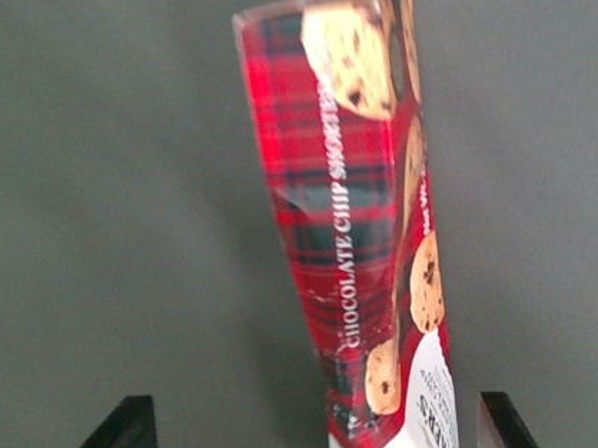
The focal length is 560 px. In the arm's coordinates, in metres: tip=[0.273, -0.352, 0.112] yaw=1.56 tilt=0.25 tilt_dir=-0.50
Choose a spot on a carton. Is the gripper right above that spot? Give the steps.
Carton: at (352, 219)
Going straight down, the gripper lands at: (318, 371)
Error right in the picture: about 0.011 m
Error up in the picture: about 0.052 m
Picture right, in the arm's axes = (cos(yaw), sin(yaw)) = (cos(1.56), sin(1.56)) = (0.011, 1.000)
Picture up, in the arm's axes = (-sin(yaw), cos(yaw)) = (-1.000, 0.011)
Move = error right * picture right + error up * picture up = 0.011 * (0.011, 1.000) + 0.052 * (-1.000, 0.011) = (-0.052, 0.012) m
New position = tip + move = (0.273, -0.352) + (-0.052, 0.012) = (0.221, -0.340) m
Distance to move = sqrt((-0.052)^2 + 0.012^2) = 0.053 m
Lined up (within 0.02 m)? 0.053 >= 0.02, so no
